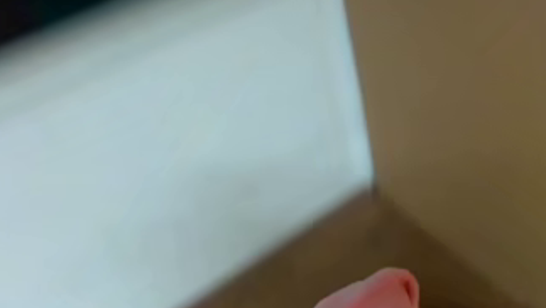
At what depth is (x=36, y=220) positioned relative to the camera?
0.59 metres

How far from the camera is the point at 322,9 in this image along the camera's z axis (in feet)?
2.12

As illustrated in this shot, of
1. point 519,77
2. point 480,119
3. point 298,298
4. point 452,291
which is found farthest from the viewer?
point 298,298

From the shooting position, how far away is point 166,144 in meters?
0.63

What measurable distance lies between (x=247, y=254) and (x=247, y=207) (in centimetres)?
8.0

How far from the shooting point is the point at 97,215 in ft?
2.06

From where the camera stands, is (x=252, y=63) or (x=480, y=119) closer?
(x=480, y=119)

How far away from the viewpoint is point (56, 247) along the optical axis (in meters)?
0.62

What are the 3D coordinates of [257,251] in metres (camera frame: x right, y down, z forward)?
(-0.018, 0.136, 0.785)

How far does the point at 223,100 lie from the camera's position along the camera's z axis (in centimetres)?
63.9

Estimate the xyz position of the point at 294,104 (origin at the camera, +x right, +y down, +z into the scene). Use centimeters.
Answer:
(3.0, -6.3, 69.6)

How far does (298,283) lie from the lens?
2.448 ft

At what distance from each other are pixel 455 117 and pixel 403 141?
0.416 feet

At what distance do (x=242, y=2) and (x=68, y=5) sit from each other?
0.19 m

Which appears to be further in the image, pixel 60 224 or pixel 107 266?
pixel 107 266

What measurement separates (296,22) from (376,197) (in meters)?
0.32

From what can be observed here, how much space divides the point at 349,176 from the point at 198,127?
0.27m

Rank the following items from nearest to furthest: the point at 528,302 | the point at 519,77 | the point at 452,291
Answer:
the point at 519,77, the point at 528,302, the point at 452,291

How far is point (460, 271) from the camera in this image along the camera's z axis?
27.12 inches

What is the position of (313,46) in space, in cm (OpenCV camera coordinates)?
(5.1, -13.0, 66.7)

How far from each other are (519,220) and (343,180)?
0.30 m

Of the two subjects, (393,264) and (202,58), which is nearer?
(202,58)

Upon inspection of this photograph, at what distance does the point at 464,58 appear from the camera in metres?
0.51
